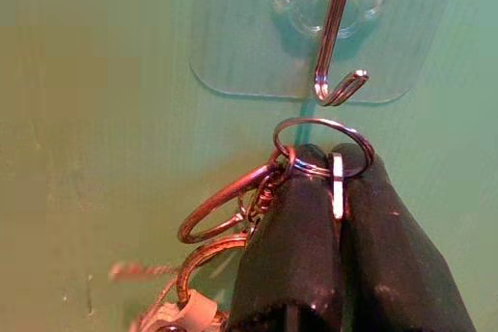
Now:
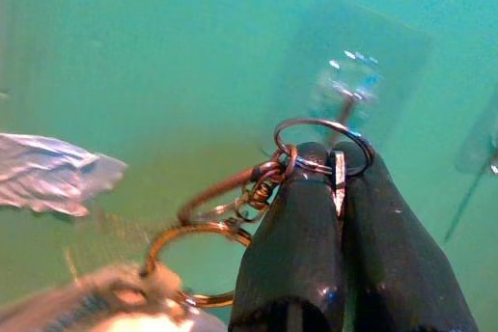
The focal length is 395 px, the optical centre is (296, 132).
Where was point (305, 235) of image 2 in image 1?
on the gripper
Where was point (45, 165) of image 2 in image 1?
out of view
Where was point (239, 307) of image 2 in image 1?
on the gripper
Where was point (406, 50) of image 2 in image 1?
out of view
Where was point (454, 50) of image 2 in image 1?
out of view
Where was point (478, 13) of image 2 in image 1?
out of view
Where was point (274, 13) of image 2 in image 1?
out of view
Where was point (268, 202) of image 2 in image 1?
on the gripper
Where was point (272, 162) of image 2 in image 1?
on the gripper
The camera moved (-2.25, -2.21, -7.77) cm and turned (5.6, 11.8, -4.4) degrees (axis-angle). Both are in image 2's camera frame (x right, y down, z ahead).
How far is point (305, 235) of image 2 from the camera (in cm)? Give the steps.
Match in image 1: it moves with the camera, so can't triangulate
Depth ≈ 6.6 cm
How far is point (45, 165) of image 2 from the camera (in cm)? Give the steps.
Match in image 1: out of view, so can't triangulate
Depth ≈ 12.3 cm
